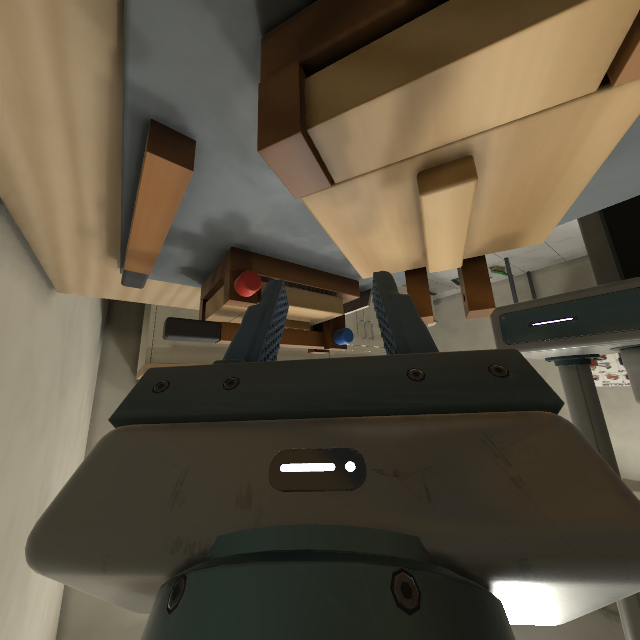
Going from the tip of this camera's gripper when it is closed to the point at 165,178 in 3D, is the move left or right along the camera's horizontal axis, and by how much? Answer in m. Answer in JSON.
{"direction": "left", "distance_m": 0.104}

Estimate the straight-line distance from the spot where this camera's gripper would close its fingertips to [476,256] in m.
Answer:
0.14

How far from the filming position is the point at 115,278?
389mm

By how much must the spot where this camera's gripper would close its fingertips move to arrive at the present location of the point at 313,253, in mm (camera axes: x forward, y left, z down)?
(160, 14, -63)

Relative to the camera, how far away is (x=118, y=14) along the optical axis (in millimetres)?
118

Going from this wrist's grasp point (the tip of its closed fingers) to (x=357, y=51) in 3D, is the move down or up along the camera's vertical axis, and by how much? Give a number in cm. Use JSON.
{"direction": "up", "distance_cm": 8.2}

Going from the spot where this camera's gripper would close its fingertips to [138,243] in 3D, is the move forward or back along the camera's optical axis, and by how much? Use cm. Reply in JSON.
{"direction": "forward", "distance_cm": 7.9}

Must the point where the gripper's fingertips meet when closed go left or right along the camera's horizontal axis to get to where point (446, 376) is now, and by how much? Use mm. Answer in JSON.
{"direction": "right", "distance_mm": 27}

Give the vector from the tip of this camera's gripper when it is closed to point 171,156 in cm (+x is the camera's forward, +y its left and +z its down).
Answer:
(-0.5, 9.4, -7.9)

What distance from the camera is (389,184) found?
0.13 metres

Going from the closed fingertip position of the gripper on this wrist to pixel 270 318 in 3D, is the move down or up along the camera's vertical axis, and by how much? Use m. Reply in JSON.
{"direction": "down", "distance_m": 0.018}

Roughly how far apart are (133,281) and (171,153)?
0.22 m

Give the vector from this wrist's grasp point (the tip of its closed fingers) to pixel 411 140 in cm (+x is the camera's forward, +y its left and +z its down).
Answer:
(-5.4, -3.2, -5.5)

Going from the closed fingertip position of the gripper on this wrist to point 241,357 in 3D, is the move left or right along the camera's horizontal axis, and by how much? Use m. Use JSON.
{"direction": "left", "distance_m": 0.036}

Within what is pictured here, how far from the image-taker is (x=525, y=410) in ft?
0.20

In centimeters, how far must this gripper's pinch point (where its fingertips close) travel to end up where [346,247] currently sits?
4.7

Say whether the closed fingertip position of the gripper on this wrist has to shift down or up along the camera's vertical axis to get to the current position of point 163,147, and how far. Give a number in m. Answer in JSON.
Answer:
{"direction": "up", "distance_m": 0.083}

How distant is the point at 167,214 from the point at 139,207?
0.02 meters

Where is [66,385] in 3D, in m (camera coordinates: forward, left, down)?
(0.651, 0.623, 0.161)
